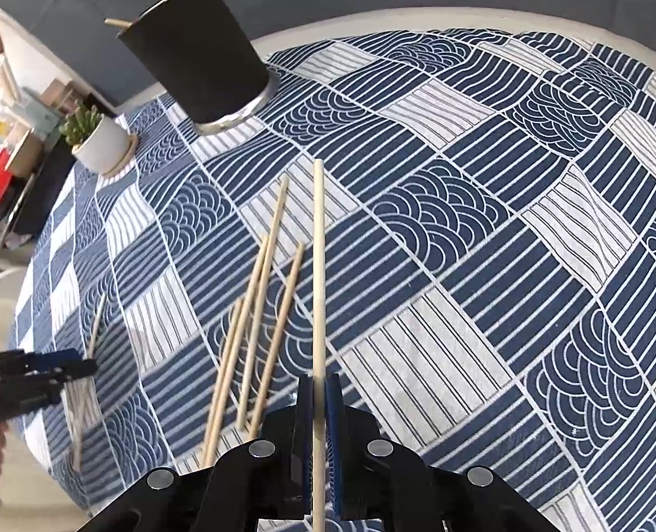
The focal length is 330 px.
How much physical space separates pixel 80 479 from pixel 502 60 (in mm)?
596

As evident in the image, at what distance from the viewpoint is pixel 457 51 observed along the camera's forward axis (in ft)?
0.889

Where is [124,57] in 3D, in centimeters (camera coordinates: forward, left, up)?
(43.0, 36.8, 41.1)

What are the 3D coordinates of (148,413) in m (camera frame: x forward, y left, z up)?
(0.207, 0.140, -0.112)

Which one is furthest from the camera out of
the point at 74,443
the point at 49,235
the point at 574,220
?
the point at 49,235

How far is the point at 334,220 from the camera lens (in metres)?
0.227

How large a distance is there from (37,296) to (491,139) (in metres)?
0.605

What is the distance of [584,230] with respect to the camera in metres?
0.166

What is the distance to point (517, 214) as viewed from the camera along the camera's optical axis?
0.186 m

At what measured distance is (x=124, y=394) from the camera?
0.223 meters

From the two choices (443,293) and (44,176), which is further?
(44,176)

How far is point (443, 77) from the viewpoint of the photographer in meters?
0.259

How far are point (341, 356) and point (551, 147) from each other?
8.76 inches

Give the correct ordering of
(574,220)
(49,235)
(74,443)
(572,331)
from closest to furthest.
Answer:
(572,331) → (574,220) → (74,443) → (49,235)

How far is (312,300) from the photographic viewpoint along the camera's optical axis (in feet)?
0.678

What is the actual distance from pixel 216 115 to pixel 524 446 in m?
0.394

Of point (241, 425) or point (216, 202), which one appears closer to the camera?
point (241, 425)

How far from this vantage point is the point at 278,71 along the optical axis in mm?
347

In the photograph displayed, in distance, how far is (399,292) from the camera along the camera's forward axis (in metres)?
0.190

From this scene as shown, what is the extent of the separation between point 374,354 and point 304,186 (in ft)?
0.458

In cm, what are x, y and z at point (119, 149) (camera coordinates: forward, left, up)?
(37.3, 28.9, 17.5)

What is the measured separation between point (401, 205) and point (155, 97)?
0.487m

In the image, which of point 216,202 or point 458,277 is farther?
point 216,202
